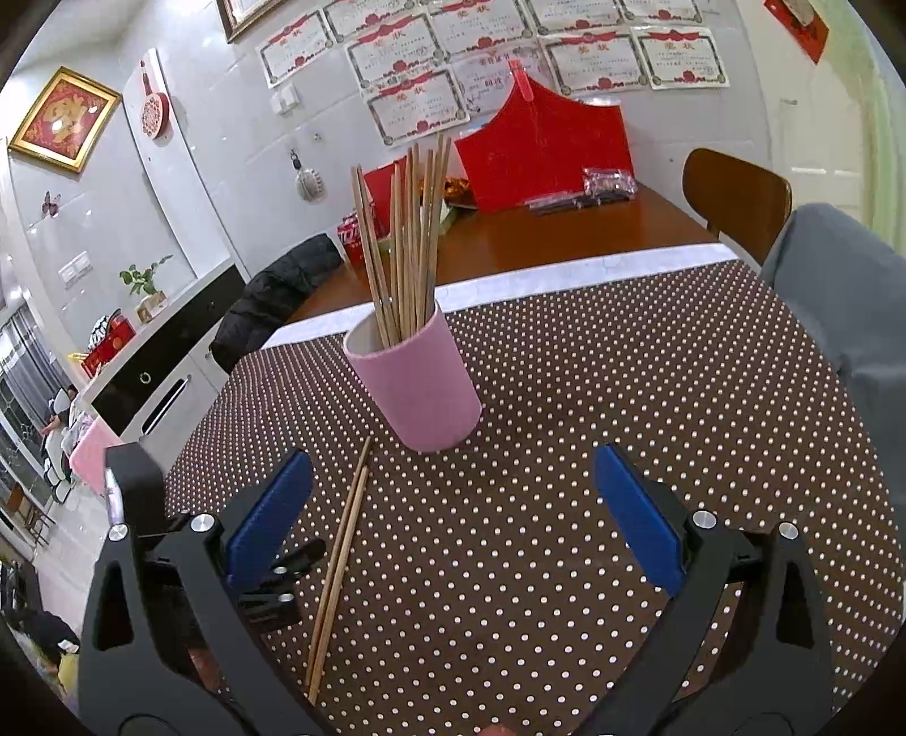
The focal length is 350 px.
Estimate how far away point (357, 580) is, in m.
0.210
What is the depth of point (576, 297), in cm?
39.8
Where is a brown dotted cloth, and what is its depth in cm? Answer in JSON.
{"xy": [498, 596], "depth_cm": 17.5}
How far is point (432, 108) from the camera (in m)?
0.841
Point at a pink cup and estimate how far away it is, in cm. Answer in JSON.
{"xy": [419, 384], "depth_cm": 25.0}
